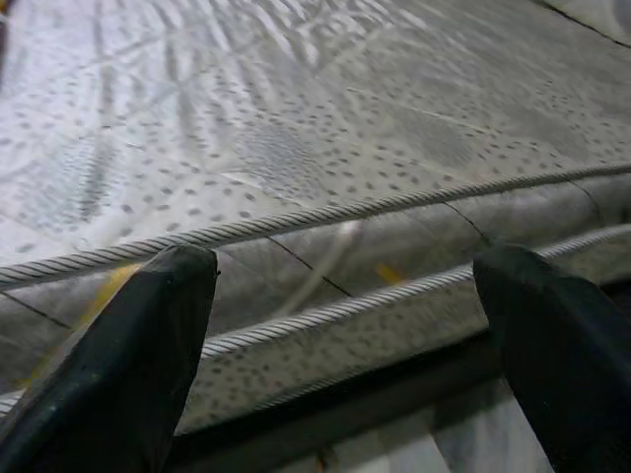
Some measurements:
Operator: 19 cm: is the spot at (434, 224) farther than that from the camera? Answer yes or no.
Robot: Yes
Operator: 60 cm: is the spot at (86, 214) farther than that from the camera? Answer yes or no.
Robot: No
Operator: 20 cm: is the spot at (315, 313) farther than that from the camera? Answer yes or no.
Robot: Yes
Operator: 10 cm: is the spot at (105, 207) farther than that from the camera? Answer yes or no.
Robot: Yes
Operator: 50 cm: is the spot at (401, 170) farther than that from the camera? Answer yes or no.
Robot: No
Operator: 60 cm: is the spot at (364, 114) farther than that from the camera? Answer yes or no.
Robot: No
